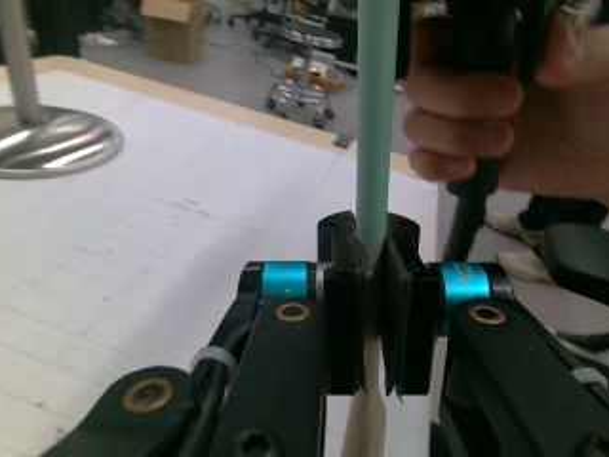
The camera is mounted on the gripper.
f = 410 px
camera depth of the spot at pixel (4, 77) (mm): 498
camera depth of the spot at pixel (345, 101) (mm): 2829
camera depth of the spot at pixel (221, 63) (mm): 3037
